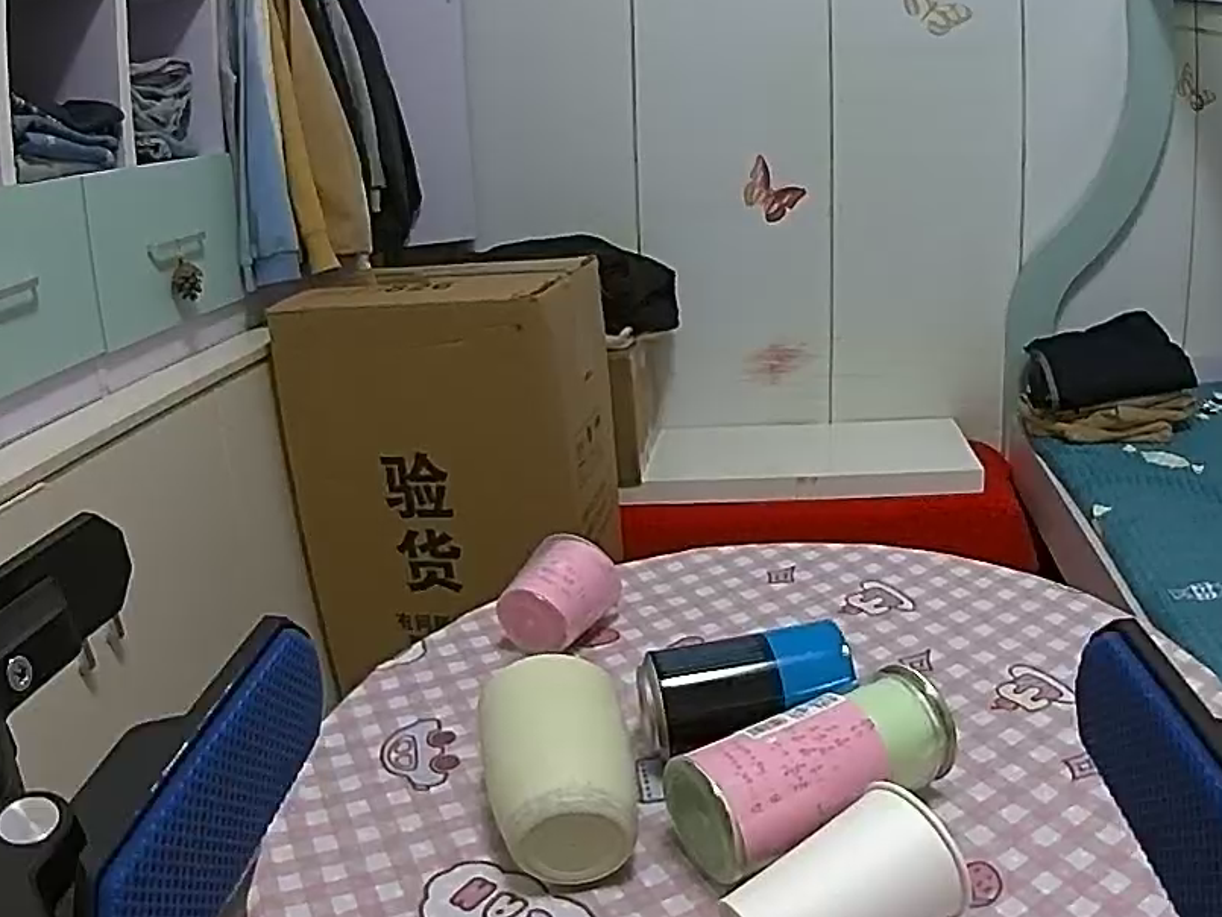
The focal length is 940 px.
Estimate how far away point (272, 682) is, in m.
0.095
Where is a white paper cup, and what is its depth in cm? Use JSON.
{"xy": [841, 891], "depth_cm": 32.2}
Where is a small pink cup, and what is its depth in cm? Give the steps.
Location: (557, 591)
Edge pixels: (521, 569), (595, 630)
Size in the image = sqrt((595 - 521)^2 + (630 - 569)^2) = 96 px
Real size: about 6.3 cm
Depth = focal length * real size / size in the image = 940 * 6.3 / 96 = 61.7 cm
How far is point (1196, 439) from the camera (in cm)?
157.5
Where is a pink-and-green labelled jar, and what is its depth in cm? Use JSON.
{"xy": [805, 767], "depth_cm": 39.0}
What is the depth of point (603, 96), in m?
1.811
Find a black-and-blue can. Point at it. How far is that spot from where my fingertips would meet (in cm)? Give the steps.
Where the fingertips would meet: at (698, 624), depth: about 12.9 cm
Black-and-blue can: at (747, 677), depth: about 46.9 cm
Ahead = object depth - fingertip depth = 46.9 - 12.9 = 34.0 cm
Right of the fingertips: about 2.9 cm
Down from the fingertips: about 12.6 cm
Total distance = sqrt(ahead^2 + right^2 + down^2) = sqrt(34.0^2 + 2.9^2 + 12.6^2) = 36.4 cm
